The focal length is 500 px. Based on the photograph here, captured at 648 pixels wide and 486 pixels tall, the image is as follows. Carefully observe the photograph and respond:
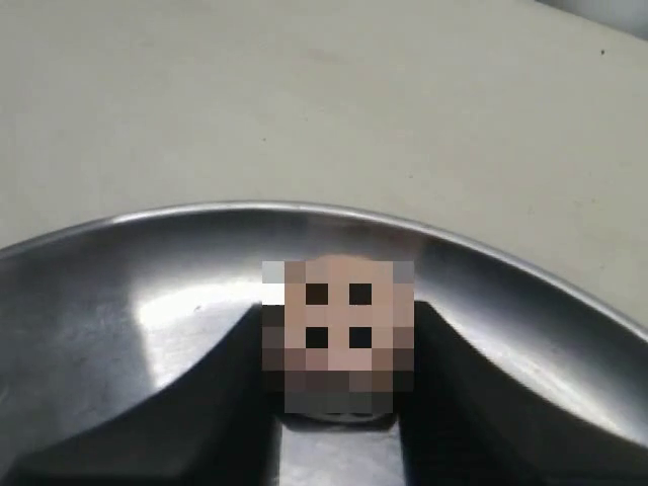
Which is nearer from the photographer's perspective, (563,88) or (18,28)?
(563,88)

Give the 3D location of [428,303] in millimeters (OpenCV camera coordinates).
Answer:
(29, 22, 137)

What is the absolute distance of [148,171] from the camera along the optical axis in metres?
0.184

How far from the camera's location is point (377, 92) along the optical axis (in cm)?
22.1

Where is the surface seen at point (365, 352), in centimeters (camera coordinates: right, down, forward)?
(0.9, 2.6, 10.1)

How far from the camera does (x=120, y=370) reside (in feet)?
0.421

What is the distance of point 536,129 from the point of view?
0.205m

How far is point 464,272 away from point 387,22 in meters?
0.172

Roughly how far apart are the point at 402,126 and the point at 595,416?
0.412ft

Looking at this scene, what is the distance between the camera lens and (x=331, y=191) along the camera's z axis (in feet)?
0.587

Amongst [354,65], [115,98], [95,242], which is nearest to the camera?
[95,242]

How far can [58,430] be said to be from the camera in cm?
11.8

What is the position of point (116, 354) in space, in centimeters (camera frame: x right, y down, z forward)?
(-5.3, 3.4, 13.0)

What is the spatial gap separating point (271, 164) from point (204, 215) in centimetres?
5.1

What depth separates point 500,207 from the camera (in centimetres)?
17.6

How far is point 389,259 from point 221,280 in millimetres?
48

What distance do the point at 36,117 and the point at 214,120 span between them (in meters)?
0.071

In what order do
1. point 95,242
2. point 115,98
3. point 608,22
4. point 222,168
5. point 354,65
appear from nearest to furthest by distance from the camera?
point 95,242
point 222,168
point 115,98
point 354,65
point 608,22

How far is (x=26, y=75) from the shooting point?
8.75 inches

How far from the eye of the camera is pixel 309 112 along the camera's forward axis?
210mm

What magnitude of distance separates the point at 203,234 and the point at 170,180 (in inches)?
1.82

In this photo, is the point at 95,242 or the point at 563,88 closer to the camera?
the point at 95,242
